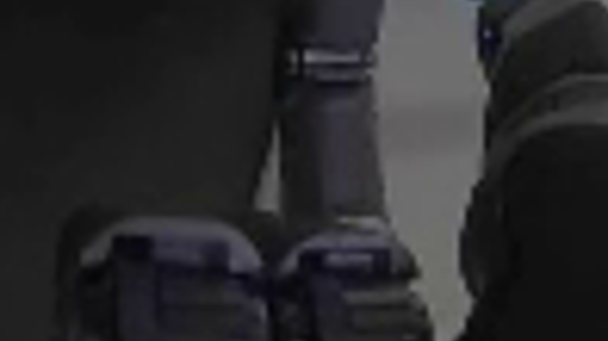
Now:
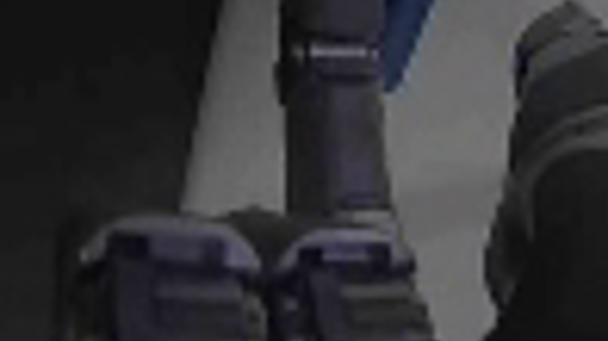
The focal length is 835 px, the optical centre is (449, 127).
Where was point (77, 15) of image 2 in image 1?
out of view
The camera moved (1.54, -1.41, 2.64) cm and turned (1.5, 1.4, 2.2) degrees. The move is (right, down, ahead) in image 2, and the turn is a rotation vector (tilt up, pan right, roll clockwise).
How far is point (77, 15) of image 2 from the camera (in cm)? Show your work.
Match in image 1: out of view, so can't triangulate
Depth ≈ 14.7 cm
